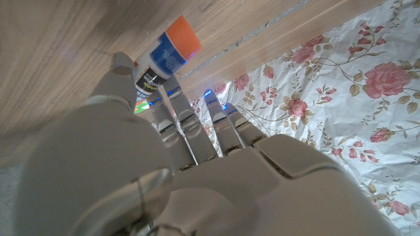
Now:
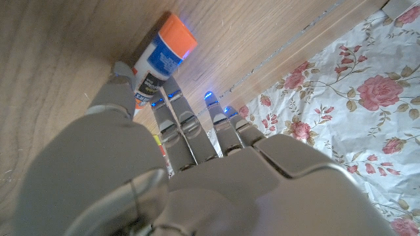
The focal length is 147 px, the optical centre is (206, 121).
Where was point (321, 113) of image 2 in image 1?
[322, 93]
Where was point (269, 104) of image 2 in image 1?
[271, 76]
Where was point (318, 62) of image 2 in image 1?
[334, 38]
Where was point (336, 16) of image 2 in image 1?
out of view
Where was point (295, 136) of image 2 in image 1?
[290, 113]
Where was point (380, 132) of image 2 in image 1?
[373, 120]
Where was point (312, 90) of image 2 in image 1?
[320, 67]
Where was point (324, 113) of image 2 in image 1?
[325, 93]
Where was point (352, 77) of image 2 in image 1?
[364, 60]
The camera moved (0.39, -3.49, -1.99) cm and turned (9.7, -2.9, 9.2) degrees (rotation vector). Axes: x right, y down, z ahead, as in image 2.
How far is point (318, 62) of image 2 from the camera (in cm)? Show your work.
Same point in image 1: (334, 38)
Lens distortion: small, but non-square pixels can throw off triangulation
Estimated depth ≈ 46.3 cm
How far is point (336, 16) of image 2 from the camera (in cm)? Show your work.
Same point in image 1: out of view, so can't triangulate
Estimated depth ≈ 29.0 cm
